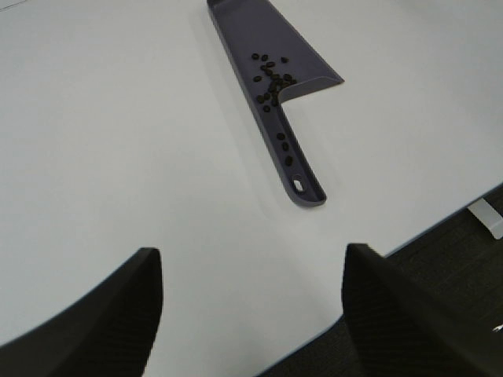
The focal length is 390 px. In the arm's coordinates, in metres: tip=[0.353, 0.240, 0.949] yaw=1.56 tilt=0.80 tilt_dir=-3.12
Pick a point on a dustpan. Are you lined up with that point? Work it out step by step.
Dustpan: at (267, 40)
Going straight down, the gripper lands at: (253, 322)
Error right in the picture ~ 0.017 m
Error up in the picture ~ 0.335 m
Picture right, in the arm's axes = (cos(yaw), sin(yaw)) = (cos(1.56), sin(1.56)) = (0.011, 1.000)
Picture up, in the arm's axes = (-sin(yaw), cos(yaw)) = (-1.000, 0.011)
Move = error right * picture right + error up * picture up = 0.017 * (0.011, 1.000) + 0.335 * (-1.000, 0.011) = (-0.335, 0.021) m
Target = tip + move = (0.353, 0.240) + (-0.335, 0.021) = (0.018, 0.261) m
Length of the move = sqrt((-0.335)**2 + 0.021**2) = 0.336 m
Lined up (within 0.02 m)? 0.336 >= 0.02, so no
